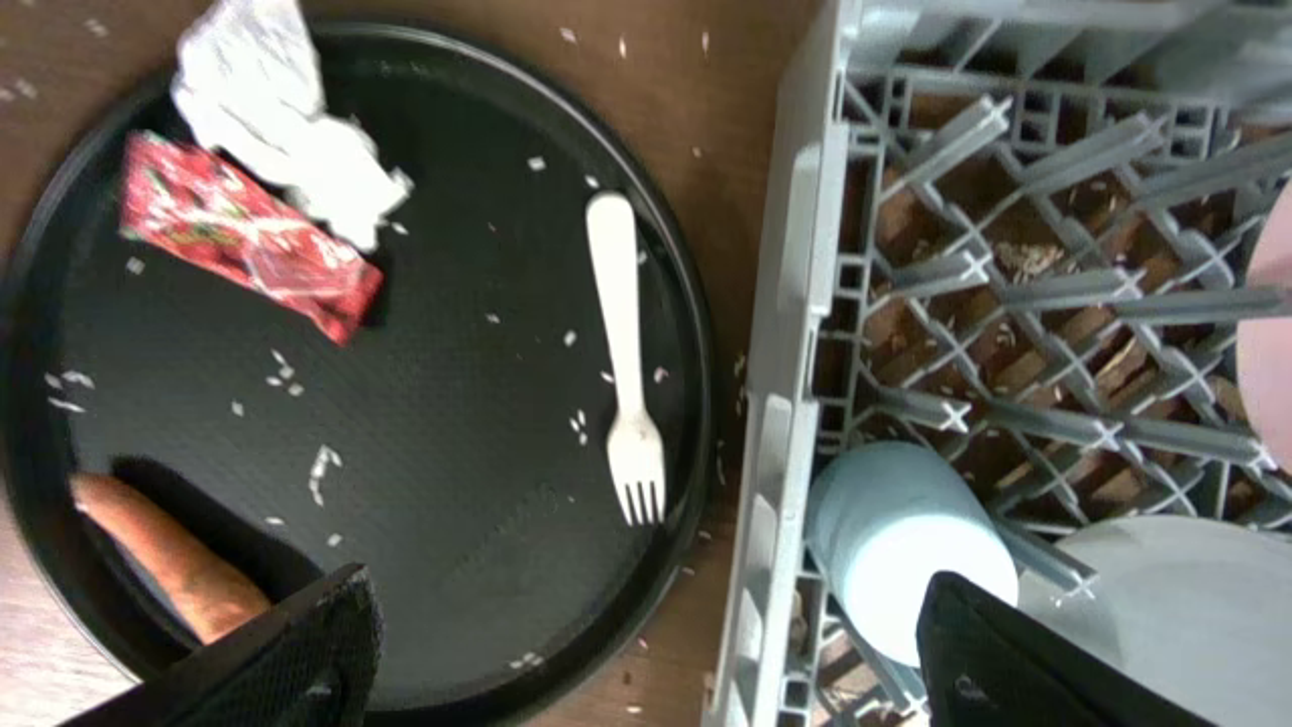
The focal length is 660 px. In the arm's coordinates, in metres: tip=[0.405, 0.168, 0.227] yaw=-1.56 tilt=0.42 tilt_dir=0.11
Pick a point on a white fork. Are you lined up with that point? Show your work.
White fork: pixel (634, 447)
Spot straight below the gripper: (663, 428)
Offset right in the image ≈ -0.013 m
Offset up in the image ≈ -0.008 m
Image right, in the arm's axes = (cos(yaw), sin(yaw)) = (cos(-1.56), sin(-1.56)) = (0.011, -1.000)
Image up, in the arm's axes = (-sin(yaw), cos(yaw)) = (1.000, 0.011)
Move = offset right × image right + offset up × image up = -0.013 × (0.011, -1.000) + (-0.008) × (1.000, 0.011) = (-0.008, 0.013) m
Target = tip + move = (0.405, 0.168) + (-0.008, 0.013) = (0.397, 0.181) m
Length of the move = √((-0.008)² + 0.013²) = 0.015 m
Lined up (within 0.02 m)? 0.015 < 0.02, so yes
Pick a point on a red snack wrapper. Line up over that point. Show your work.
Red snack wrapper: pixel (198, 211)
Spot straight below the gripper: (663, 428)
Offset right in the image ≈ -0.231 m
Offset up in the image ≈ 0.107 m
Image right, in the arm's axes = (cos(yaw), sin(yaw)) = (cos(-1.56), sin(-1.56)) = (0.011, -1.000)
Image up, in the arm's axes = (-sin(yaw), cos(yaw)) = (1.000, 0.011)
Move = offset right × image right + offset up × image up = -0.231 × (0.011, -1.000) + 0.107 × (1.000, 0.011) = (0.104, 0.232) m
Target = tip + move = (0.405, 0.168) + (0.104, 0.232) = (0.509, 0.400) m
Length of the move = √(0.104² + 0.232²) = 0.254 m
Already lined up (within 0.02 m)? 0.254 ≥ 0.02, so no
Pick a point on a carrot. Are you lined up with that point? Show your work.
Carrot: pixel (217, 598)
Spot straight below the gripper: (663, 428)
Offset right in the image ≈ -0.215 m
Offset up in the image ≈ -0.082 m
Image right, in the arm's axes = (cos(yaw), sin(yaw)) = (cos(-1.56), sin(-1.56)) = (0.011, -1.000)
Image up, in the arm's axes = (-sin(yaw), cos(yaw)) = (1.000, 0.011)
Move = offset right × image right + offset up × image up = -0.215 × (0.011, -1.000) + (-0.082) × (1.000, 0.011) = (-0.084, 0.214) m
Target = tip + move = (0.405, 0.168) + (-0.084, 0.214) = (0.321, 0.382) m
Length of the move = √((-0.084)² + 0.214²) = 0.230 m
Lined up (within 0.02 m)? 0.230 ≥ 0.02, so no
